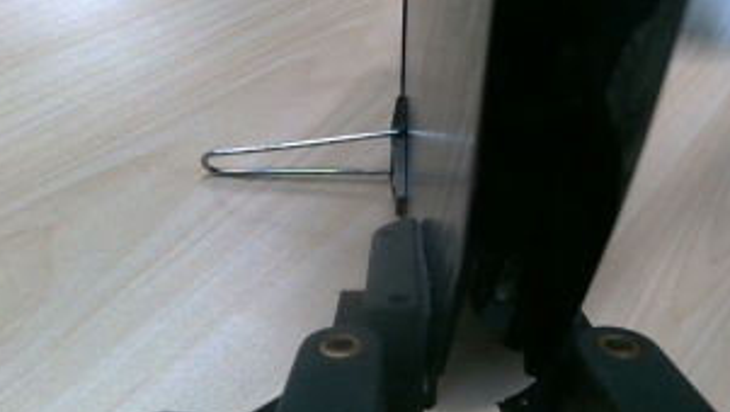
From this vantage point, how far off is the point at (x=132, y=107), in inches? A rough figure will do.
8in.
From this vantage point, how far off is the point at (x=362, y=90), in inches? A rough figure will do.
9in.
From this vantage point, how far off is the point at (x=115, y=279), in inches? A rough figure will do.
7in.
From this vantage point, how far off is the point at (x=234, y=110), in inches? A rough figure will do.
9in.
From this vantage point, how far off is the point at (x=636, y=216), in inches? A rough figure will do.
9in.
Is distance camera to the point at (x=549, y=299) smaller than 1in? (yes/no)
No.
